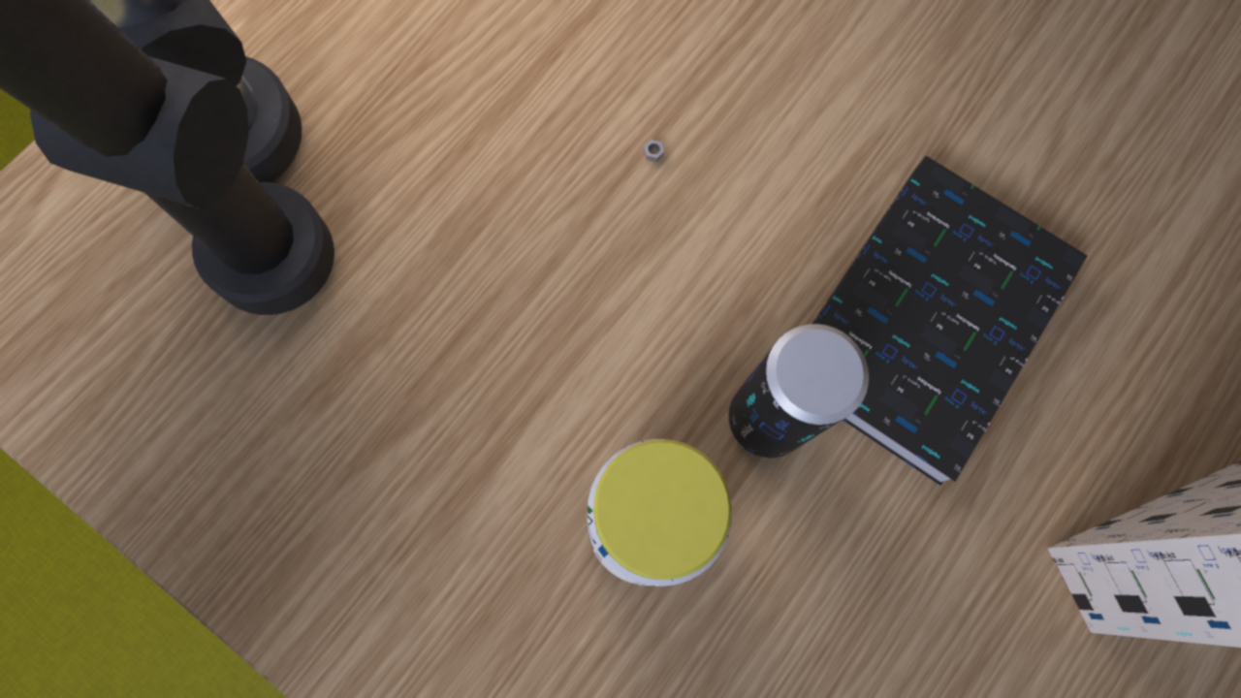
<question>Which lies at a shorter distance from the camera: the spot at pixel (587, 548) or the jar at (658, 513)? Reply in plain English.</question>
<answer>It's the jar at (658, 513).</answer>
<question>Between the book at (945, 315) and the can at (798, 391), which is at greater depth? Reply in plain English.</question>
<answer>The book is more distant.</answer>
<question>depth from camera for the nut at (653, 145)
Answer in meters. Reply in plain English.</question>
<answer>It's roughly 0.623 metres from the lens.</answer>
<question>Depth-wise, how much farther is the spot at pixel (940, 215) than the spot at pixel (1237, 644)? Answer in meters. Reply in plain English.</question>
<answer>Approximately 0.168 metres.</answer>
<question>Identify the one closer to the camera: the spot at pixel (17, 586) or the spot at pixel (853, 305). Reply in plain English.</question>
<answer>It's the spot at pixel (853, 305).</answer>
